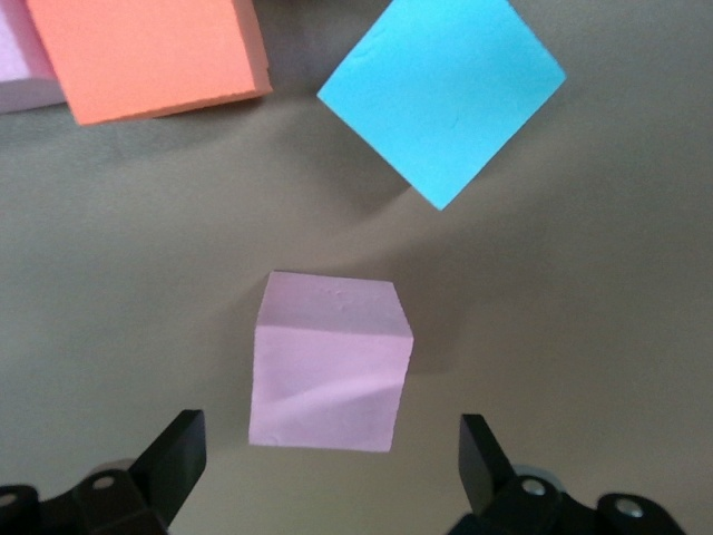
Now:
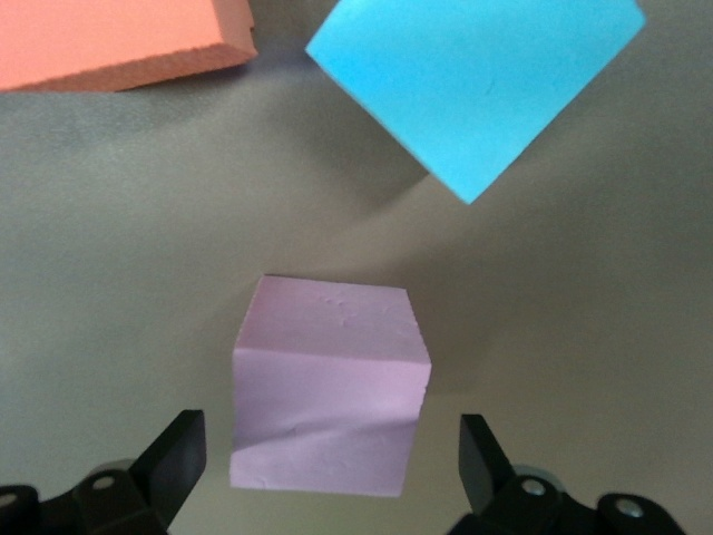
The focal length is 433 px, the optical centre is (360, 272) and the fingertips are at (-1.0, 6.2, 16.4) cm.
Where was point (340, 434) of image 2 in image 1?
[340, 398]
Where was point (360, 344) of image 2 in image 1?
[356, 324]
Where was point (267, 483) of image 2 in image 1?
[280, 440]
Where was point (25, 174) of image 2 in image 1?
[72, 186]
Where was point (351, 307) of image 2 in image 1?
[347, 296]
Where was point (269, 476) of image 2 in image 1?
[281, 435]
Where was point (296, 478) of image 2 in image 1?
[304, 436]
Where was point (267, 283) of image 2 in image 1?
[277, 277]
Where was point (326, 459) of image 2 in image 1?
[329, 419]
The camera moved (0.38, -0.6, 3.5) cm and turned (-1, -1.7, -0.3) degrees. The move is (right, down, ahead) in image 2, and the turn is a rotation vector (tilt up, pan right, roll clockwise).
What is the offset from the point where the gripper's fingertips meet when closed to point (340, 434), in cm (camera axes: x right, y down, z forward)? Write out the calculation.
Match in image 1: (340, 398)
Lens distortion: small
Without the rotation = (340, 398) rotated by (1, 1.7, 0.3) degrees = (352, 390)
Shift in y = 390 - 434 = -44 px
Pixels from centre = 390 - 272 = 118 px
Depth = (focal length * move down - pixels from centre * move ahead) / shift = (433 * (-0.6) - 118 * 3.5) / (-44) = (-259.8 - 413) / (-44) = -672.8 / (-44) = 15.3 cm
Right of the camera = (x - centre x) * depth / focal length = (340 - 360) * 15.3 / 433 = -0.7 cm
Down from the camera = (y - centre y) * depth / focal length = (434 - 272) * 15.3 / 433 = 5.7 cm
Offset = (right, down, depth) - fingertips = (-0.7, 5.7, 15.3) - (-1.0, 6.2, 16.4) = (0.3, -0.5, -1.1) cm
Between the fingers? yes
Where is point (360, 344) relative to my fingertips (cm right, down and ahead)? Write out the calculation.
Match in image 1: (356, 324)
Lens distortion: small
Without the rotation = (356, 324) rotated by (1, 1.7, 0.3) degrees = (369, 316)
Shift in y = 316 - 344 = -28 px
Pixels from centre = 316 - 272 = 44 px
Depth = (focal length * move down - pixels from centre * move ahead) / shift = (433 * (-0.6) - 44 * 3.5) / (-28) = (-259.8 - 154) / (-28) = -413.8 / (-28) = 14.8 cm
Right of the camera = (x - centre x) * depth / focal length = (360 - 360) * 14.8 / 433 = 0.0 cm
Down from the camera = (y - centre y) * depth / focal length = (344 - 272) * 14.8 / 433 = 2.5 cm
Offset = (right, down, depth) - fingertips = (0.0, 2.5, 14.8) - (-1.0, 6.2, 16.4) = (1.0, -3.7, -1.6) cm
Between the fingers? no
